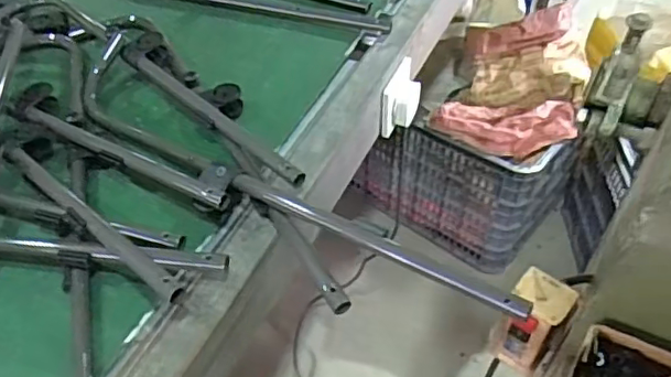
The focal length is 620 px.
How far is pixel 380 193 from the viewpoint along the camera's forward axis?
1.78m

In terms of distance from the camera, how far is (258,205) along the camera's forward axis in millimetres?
678

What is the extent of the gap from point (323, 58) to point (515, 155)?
70.5 centimetres

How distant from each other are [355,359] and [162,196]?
2.989ft

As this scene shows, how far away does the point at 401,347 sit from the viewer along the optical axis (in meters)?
1.52

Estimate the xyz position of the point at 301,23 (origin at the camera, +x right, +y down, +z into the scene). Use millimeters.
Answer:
(-53, -255, 950)

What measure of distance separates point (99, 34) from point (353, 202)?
1086 mm

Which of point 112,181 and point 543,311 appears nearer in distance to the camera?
point 543,311

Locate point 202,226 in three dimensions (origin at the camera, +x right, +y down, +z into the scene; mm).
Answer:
(-149, 42, 679)

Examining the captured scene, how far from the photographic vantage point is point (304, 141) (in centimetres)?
76.9

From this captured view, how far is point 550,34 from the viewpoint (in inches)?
57.26

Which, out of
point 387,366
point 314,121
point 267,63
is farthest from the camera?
point 387,366

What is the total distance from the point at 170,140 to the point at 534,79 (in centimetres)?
100.2

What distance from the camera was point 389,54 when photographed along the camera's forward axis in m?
0.89

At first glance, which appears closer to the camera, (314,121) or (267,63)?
(314,121)

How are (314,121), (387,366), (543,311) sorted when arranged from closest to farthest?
1. (543,311)
2. (314,121)
3. (387,366)

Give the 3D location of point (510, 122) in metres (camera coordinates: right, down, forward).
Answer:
(0.390, -0.148, 1.429)

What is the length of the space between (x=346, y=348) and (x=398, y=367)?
0.424ft

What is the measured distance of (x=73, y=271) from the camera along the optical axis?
62.9 cm

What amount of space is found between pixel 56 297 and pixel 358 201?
1309 mm

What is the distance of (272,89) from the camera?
2.888 feet

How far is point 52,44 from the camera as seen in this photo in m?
0.90

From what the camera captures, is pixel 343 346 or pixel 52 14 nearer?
pixel 52 14
